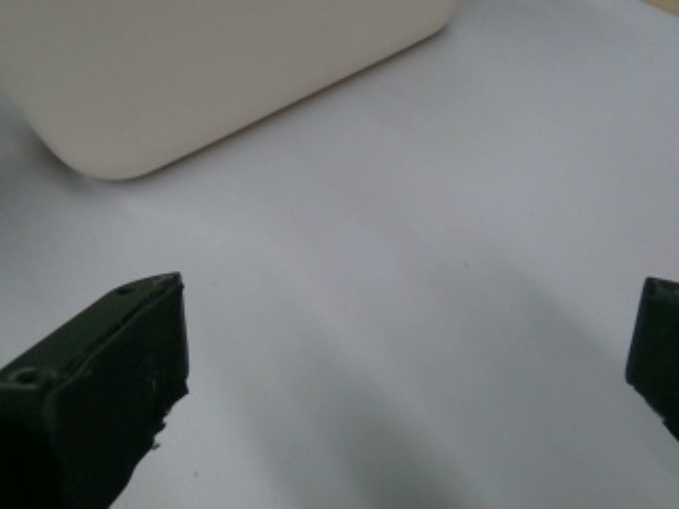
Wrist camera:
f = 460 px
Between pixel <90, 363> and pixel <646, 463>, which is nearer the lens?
pixel <90, 363>
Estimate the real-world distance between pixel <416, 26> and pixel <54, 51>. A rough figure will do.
18 centimeters
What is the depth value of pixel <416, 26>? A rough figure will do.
26 centimeters
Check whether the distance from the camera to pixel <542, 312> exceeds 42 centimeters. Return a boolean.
false
